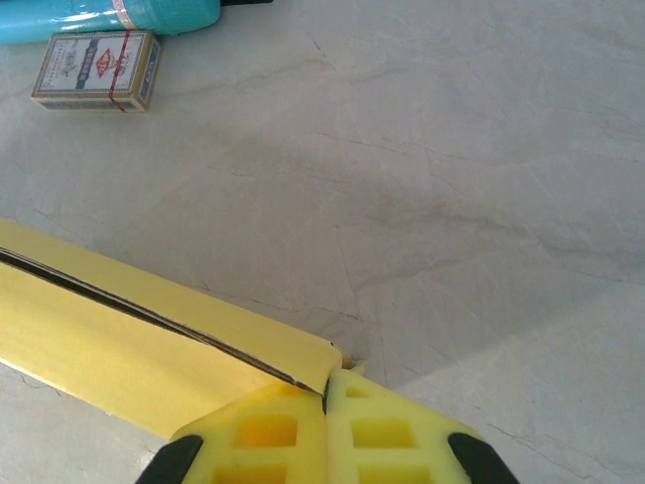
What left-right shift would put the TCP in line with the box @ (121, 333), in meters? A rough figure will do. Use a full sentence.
Measured left/right from the fingertips, the box @ (121, 333) sits 0.05 meters to the left.
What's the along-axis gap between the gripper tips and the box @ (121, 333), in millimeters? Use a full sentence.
The forward offset of the box @ (121, 333) from the gripper's fingertips along the approach axis is 12 millimeters.
